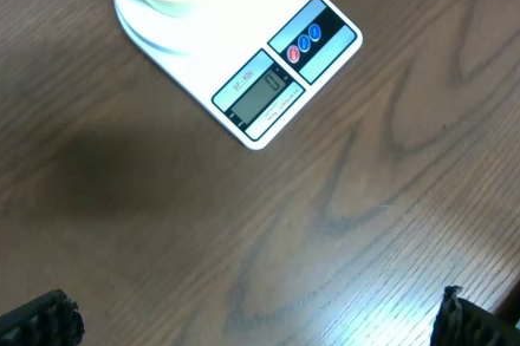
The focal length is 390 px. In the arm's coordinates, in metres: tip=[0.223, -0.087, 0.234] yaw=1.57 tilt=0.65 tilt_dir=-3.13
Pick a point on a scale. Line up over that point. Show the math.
Scale: at (254, 49)
Going straight down, the gripper lands at: (259, 275)
Gap right in the image ≈ -0.006 m
Gap up in the image ≈ 0.198 m
Image right, in the arm's axes = (cos(yaw), sin(yaw)) = (cos(1.57), sin(1.57)) = (0.001, 1.000)
Image up, in the arm's axes = (-sin(yaw), cos(yaw)) = (-1.000, 0.001)
Move = gap right × image right + gap up × image up = -0.006 × (0.001, 1.000) + 0.198 × (-1.000, 0.001) = (-0.198, -0.006) m
Target = tip + move = (0.223, -0.087) + (-0.198, -0.006) = (0.025, -0.093) m
Distance to move = √((-0.198)² + (-0.006)²) = 0.198 m
Lined up already (within 0.02 m)? 0.198 ≥ 0.02, so no
